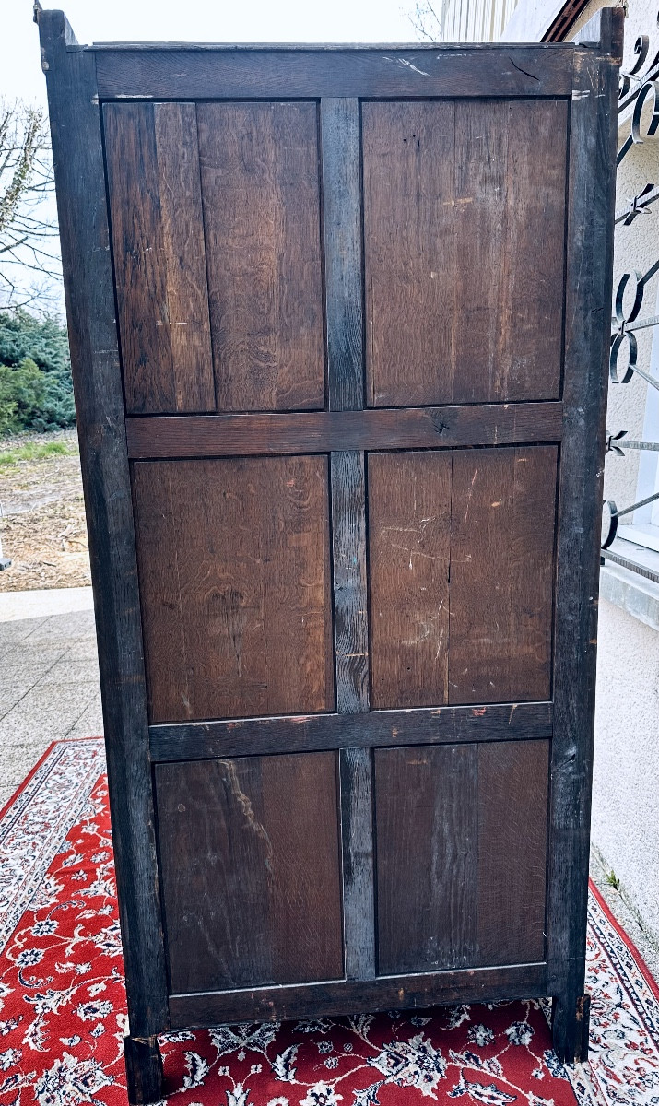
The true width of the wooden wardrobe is 0.9 metres.
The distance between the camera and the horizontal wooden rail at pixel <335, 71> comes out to 1.5 metres.
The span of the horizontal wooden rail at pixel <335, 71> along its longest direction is 0.8 metres.
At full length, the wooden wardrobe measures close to 1.7 metres.
